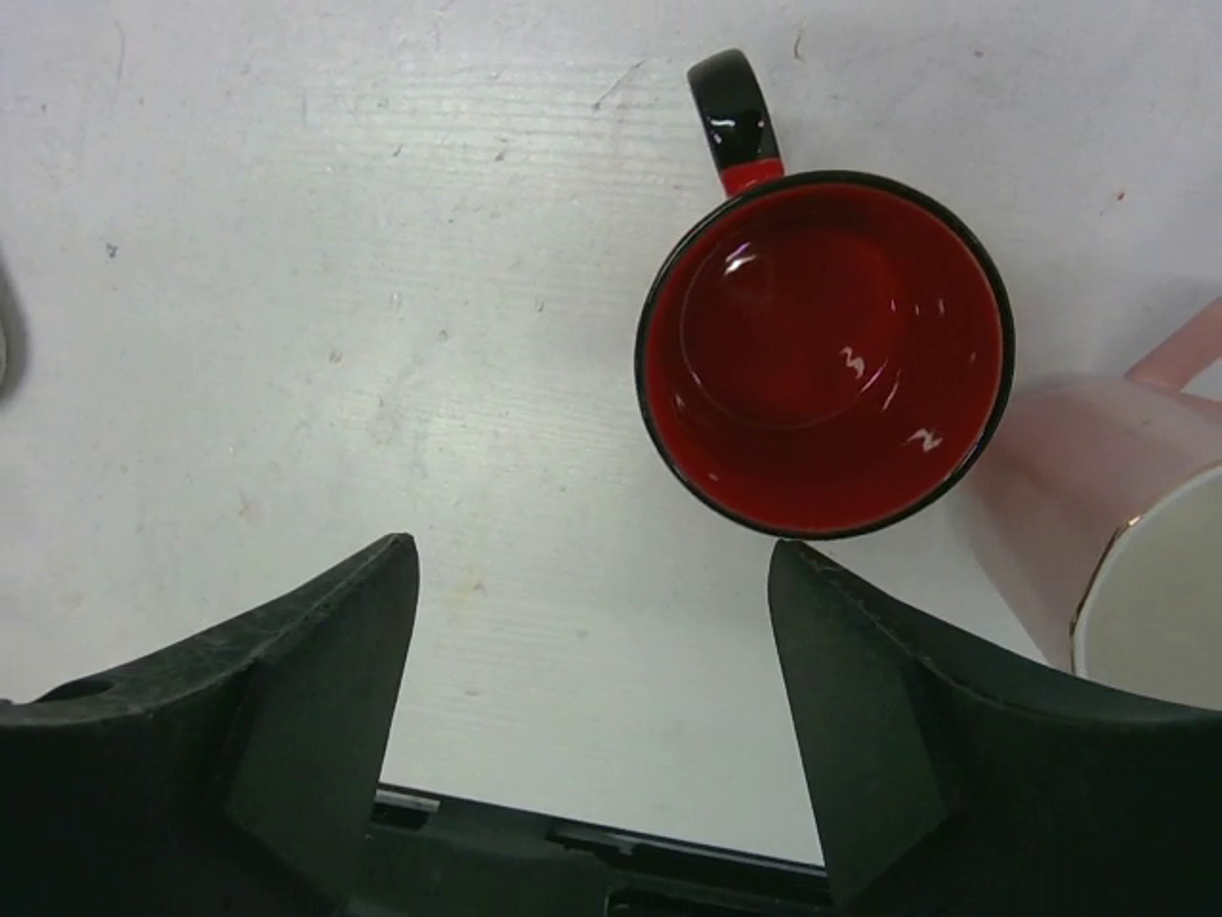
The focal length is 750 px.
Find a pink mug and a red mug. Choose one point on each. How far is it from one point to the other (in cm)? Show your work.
Pink mug: at (1125, 556), depth ≈ 15.6 cm
Red mug: at (825, 348), depth ≈ 25.4 cm
Gap across the image ≈ 6.7 cm
Depth gap = 25.4 − 15.6 = 9.8 cm
Total distance = √(gap across the image² + depth gap²) = √(6.7² + 9.8²) = 11.9 cm
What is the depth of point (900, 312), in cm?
24.2
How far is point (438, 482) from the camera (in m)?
0.291
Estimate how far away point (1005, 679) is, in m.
0.077
